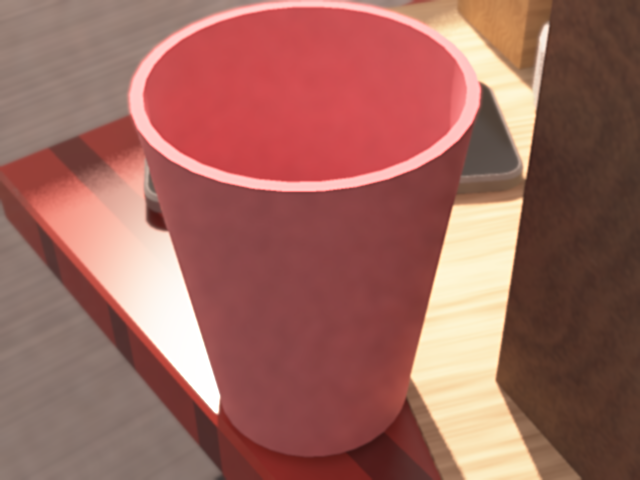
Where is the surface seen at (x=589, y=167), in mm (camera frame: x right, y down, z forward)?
(62, -17, 233)

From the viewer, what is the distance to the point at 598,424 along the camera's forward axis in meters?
0.27

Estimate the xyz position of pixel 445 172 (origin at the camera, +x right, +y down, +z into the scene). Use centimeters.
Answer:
(2.8, -1.5, 22.7)

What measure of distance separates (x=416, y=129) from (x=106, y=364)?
637 mm

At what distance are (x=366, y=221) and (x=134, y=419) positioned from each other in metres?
0.74

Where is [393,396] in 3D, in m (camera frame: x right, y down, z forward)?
(0.021, 0.044, 0.285)

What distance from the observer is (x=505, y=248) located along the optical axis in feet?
1.17

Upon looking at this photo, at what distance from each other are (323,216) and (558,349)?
91mm

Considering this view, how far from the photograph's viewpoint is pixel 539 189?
254 mm

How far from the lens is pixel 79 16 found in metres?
0.67

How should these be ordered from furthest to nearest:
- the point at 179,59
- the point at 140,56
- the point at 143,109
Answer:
the point at 140,56, the point at 179,59, the point at 143,109

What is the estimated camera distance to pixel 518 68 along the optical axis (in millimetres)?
445

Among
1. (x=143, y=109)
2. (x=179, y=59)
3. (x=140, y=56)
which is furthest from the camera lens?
(x=140, y=56)

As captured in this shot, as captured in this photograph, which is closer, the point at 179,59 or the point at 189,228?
the point at 189,228

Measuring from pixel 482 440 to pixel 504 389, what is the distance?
2.0 centimetres

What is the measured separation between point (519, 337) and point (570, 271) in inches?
1.56

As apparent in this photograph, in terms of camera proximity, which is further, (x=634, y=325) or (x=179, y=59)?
(x=179, y=59)

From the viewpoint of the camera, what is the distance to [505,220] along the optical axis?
368 millimetres

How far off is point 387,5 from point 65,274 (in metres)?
0.54

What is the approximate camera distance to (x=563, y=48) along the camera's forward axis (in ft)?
0.75

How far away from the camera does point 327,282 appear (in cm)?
23.2

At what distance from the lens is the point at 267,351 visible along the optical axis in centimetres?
25.4
